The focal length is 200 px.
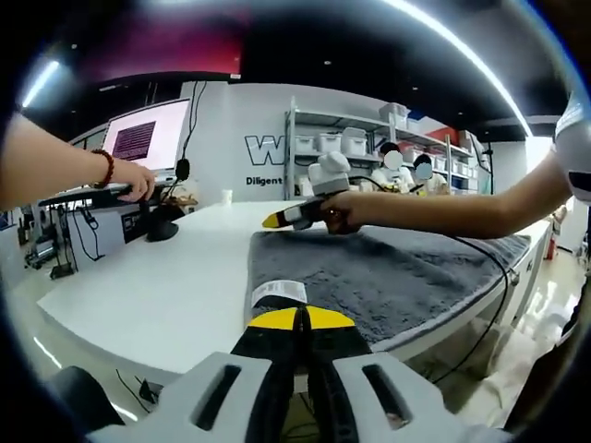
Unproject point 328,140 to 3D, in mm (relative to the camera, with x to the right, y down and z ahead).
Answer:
(375, -1024, 2334)

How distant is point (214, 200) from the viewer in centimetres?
268.0

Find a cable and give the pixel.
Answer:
(505, 278)

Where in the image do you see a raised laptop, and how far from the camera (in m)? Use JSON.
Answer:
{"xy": [148, 139], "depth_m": 0.379}

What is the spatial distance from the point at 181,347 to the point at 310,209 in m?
0.274

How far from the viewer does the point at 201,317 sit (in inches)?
5.19

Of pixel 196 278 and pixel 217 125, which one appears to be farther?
pixel 217 125

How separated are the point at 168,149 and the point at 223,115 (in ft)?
8.755

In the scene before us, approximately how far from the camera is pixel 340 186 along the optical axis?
0.315 metres

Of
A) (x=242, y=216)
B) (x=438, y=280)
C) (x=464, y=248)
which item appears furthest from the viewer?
(x=242, y=216)

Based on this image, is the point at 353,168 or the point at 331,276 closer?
the point at 331,276

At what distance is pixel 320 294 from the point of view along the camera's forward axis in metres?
0.166

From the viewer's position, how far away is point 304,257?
26.3 centimetres

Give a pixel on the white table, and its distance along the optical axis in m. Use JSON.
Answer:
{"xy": [157, 278], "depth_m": 0.183}

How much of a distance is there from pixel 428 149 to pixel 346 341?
13.943 ft

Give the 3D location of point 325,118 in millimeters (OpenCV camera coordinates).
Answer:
(374, -1439, 2466)

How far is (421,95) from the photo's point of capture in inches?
100.16

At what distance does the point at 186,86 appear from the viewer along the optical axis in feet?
7.025

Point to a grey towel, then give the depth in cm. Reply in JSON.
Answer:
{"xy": [387, 278], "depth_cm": 19.1}

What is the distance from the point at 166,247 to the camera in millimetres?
291

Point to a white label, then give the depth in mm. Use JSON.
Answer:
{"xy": [282, 292], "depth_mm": 154}

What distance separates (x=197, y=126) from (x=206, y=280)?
2.993 metres
